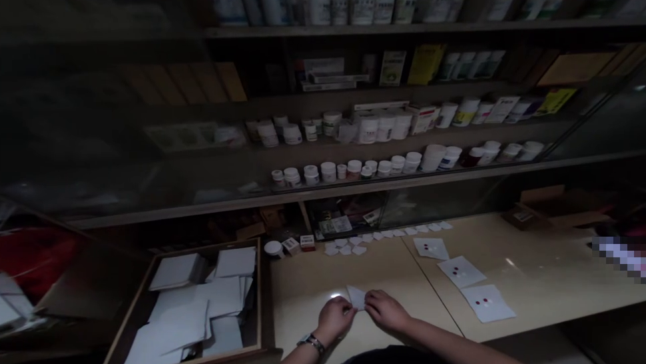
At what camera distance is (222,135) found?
48.1 centimetres

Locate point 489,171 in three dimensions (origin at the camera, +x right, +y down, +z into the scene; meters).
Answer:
(0.467, -0.038, 0.570)

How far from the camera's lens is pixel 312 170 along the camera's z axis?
0.503m

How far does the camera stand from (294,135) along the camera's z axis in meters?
0.480

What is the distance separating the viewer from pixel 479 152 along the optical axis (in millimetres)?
540

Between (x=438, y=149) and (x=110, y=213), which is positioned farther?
(x=110, y=213)

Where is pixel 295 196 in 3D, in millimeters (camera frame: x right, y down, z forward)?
(-64, 45, 502)

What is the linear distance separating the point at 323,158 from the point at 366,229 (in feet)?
1.317

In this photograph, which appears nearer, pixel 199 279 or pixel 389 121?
pixel 389 121

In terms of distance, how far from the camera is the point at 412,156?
525 millimetres

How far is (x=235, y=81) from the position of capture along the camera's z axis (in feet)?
1.365

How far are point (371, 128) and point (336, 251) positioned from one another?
500 mm

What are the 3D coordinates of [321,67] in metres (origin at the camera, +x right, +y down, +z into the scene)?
(-0.002, -0.350, 0.524)

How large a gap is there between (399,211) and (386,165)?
320 mm

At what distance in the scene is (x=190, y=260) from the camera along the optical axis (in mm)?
591

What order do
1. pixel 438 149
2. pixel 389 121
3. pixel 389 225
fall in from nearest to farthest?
pixel 389 121 < pixel 438 149 < pixel 389 225

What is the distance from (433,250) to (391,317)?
321mm

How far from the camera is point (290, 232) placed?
75.6 cm

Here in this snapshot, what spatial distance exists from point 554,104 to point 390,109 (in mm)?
435

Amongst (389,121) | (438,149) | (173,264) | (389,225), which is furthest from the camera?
(389,225)

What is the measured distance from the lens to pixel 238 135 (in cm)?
48.3

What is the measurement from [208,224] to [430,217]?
770mm
